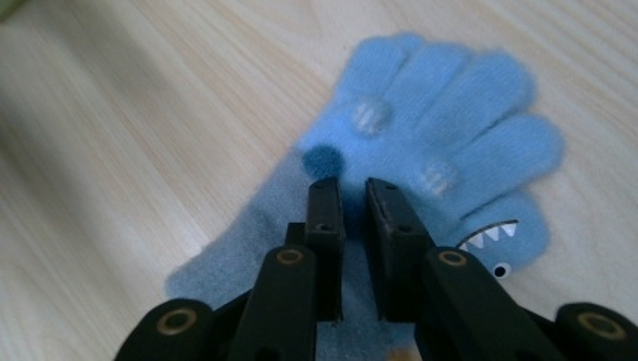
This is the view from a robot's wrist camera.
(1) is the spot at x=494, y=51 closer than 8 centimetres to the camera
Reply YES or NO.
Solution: NO
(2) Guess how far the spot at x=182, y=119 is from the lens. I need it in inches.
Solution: about 5.6 inches
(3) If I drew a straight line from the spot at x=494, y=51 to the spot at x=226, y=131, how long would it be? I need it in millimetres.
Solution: about 110 millimetres
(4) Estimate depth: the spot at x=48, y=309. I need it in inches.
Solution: about 5.4 inches
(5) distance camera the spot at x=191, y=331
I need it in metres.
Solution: about 0.052 metres
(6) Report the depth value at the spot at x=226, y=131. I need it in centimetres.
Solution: about 13.7 centimetres
